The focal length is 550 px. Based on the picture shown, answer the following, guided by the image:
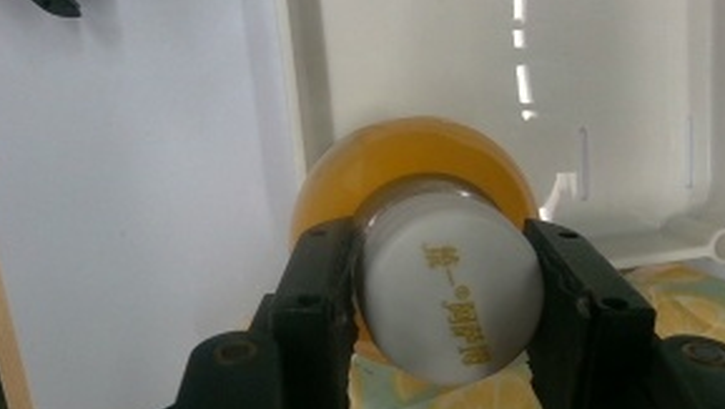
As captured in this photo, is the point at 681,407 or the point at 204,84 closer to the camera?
the point at 681,407

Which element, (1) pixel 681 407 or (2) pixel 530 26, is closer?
(1) pixel 681 407

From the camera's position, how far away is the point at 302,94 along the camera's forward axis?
0.793 ft

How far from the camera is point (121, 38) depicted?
0.247 meters

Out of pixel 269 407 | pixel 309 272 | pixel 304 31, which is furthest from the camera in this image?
pixel 304 31

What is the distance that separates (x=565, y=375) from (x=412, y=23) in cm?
20.1

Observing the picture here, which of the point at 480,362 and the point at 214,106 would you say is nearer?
the point at 480,362

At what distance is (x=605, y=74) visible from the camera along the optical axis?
25.7cm

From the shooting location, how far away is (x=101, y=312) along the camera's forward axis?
261mm

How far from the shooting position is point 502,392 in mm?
189

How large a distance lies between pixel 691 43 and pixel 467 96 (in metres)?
0.110

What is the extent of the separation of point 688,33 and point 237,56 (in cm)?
21.1

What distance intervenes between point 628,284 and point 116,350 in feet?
0.819

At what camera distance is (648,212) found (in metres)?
0.265

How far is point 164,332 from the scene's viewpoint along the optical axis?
0.263 metres

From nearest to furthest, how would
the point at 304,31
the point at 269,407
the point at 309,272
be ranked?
the point at 269,407 < the point at 309,272 < the point at 304,31

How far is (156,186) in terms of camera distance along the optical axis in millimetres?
256

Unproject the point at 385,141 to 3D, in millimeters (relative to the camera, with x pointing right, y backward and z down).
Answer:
(5, -130, -15)

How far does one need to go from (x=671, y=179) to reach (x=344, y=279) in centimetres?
23.5

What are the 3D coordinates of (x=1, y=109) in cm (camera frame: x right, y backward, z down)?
(-15.9, -24.8, -4.2)

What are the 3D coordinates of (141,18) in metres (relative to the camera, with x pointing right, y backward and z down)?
(-0.096, -0.247, -0.081)

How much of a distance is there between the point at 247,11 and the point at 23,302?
17.0 centimetres

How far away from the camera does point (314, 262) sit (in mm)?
89
